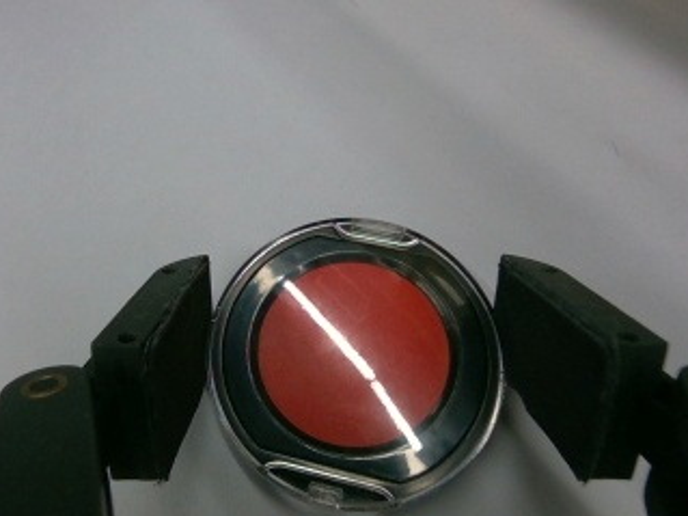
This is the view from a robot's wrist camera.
Q: Point (568, 430) or point (65, 242): which one is nearer the camera?
A: It's point (568, 430).
Q: what depth is the round red case @ (354, 374) at
A: The round red case @ (354, 374) sits about 8.3 cm away.
Q: Which sits in front relative to the camera, point (490, 491) or point (193, 117)?
A: Point (490, 491), it seems.
Q: How far back from the lens is point (576, 104)?
A: Roughly 13.9 cm from the viewpoint.
Q: Please compare point (568, 150) and point (592, 411) and say which is nearer to the camera.
A: Closer: point (592, 411)
